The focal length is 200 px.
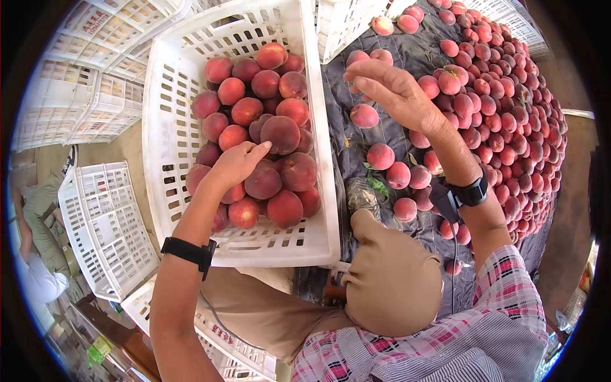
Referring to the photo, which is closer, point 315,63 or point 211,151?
point 315,63

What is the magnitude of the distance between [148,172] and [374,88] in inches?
15.32

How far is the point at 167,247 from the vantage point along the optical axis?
18.5 centimetres

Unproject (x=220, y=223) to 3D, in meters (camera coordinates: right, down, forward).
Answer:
(-0.196, 0.061, 0.413)

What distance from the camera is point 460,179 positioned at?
206 millimetres

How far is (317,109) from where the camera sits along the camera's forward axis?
0.827ft

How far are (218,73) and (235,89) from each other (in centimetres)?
7.7

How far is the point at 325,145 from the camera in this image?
26.2cm

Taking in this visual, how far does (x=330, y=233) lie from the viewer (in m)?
0.29

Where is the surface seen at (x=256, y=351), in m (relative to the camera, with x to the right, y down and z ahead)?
(-0.161, 0.506, 0.473)

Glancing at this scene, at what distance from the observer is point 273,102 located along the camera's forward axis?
44.5 centimetres

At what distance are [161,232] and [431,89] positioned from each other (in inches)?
31.78

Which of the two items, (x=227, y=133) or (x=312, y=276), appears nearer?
(x=227, y=133)

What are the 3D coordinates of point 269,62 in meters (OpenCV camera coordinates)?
(-0.089, -0.328, 0.389)

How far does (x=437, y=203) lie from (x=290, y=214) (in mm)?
275

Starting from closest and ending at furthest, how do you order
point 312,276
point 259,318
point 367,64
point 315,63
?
1. point 367,64
2. point 315,63
3. point 259,318
4. point 312,276

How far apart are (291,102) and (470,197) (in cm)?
38.9

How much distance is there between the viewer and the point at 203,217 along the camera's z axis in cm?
22.5

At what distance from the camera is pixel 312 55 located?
0.774ft

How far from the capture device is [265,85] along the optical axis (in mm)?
396

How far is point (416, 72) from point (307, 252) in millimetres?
669

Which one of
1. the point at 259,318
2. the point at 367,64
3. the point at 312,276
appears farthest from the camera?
the point at 312,276

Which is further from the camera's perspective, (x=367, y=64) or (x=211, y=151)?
(x=211, y=151)
